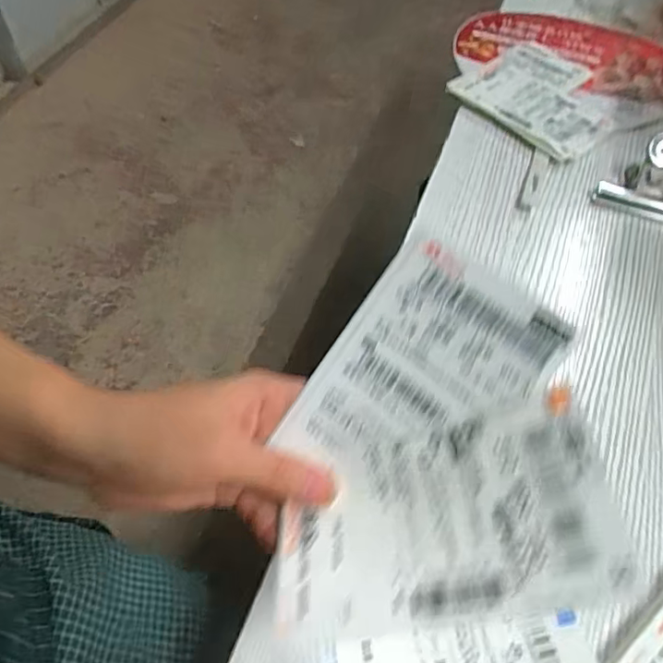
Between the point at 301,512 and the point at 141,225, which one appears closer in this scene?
the point at 301,512

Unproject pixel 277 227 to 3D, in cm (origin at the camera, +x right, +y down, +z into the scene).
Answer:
(-13.6, -26.0, 142.2)

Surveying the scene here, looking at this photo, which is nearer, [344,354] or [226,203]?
[344,354]

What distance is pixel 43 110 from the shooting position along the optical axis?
1607mm

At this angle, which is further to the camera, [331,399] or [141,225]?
[141,225]

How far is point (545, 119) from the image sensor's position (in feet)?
1.694

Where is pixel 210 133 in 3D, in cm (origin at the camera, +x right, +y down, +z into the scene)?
(-32.9, -54.0, 154.9)

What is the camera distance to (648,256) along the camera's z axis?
17.44 inches

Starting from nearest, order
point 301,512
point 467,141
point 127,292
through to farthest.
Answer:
point 301,512 → point 467,141 → point 127,292

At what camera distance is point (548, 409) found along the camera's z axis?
0.211 metres

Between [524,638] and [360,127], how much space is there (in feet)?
5.274

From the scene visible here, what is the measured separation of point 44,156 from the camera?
5.006ft

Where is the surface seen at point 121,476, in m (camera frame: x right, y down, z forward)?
(-0.093, 0.064, 0.246)

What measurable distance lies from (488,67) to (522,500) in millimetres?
494

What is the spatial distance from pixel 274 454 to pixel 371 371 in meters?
0.056

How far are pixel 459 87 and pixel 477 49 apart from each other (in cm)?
8.9

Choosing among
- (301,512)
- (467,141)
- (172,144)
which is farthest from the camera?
(172,144)

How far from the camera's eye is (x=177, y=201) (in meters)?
1.346

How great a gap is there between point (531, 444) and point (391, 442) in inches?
2.22

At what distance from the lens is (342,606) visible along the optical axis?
211 mm

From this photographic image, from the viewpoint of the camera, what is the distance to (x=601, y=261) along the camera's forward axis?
0.441 metres

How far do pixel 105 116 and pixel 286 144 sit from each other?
53.5 centimetres

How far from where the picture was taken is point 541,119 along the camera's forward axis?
20.39 inches
